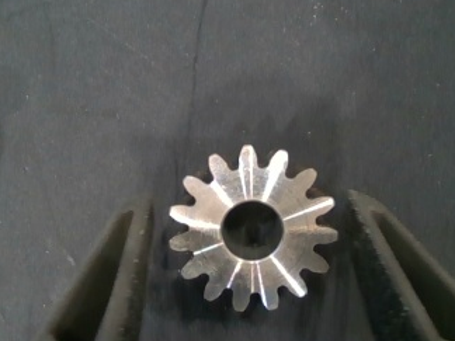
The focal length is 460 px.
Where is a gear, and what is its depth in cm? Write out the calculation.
Location: (253, 235)
Opposite edges: (188, 228), (333, 228)
Size in pixels = 333 - 188 = 145 px
Actual size ≈ 3.7 cm
Depth = focal length * actual size / size in pixels = 460 * 3.7 / 145 = 11.7 cm
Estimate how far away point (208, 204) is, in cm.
11.8
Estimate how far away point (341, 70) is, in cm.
12.9
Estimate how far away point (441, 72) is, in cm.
12.6
